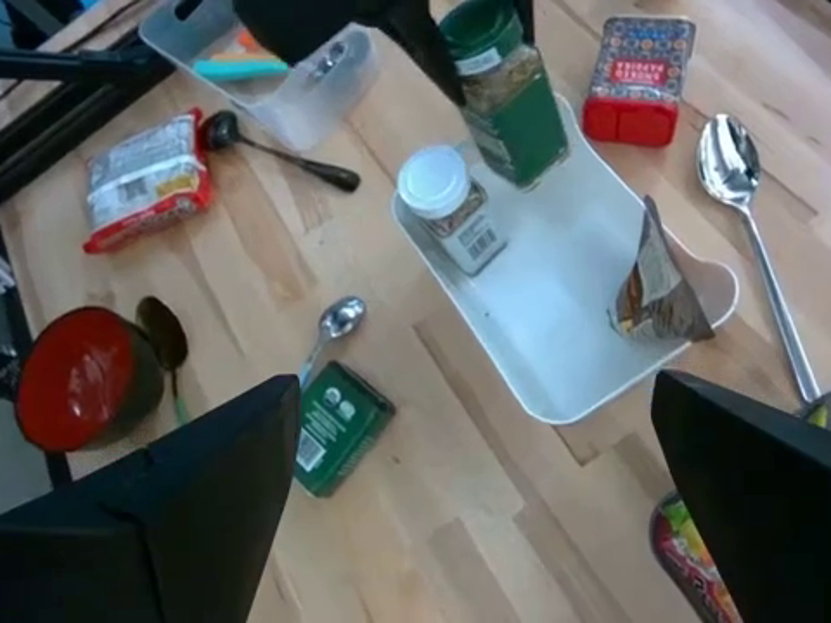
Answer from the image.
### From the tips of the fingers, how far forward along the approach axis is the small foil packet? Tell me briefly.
0.21 m ahead.

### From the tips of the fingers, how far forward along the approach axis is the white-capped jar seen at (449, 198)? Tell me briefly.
0.24 m ahead.

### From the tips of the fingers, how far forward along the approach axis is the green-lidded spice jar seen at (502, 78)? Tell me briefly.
0.22 m ahead.

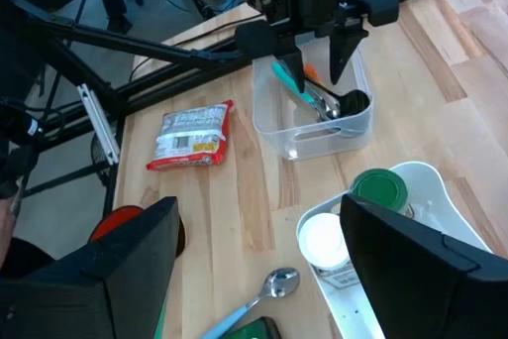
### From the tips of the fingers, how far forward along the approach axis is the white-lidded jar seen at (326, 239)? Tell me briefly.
0.12 m ahead.

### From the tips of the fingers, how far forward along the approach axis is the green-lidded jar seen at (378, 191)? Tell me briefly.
0.14 m ahead.

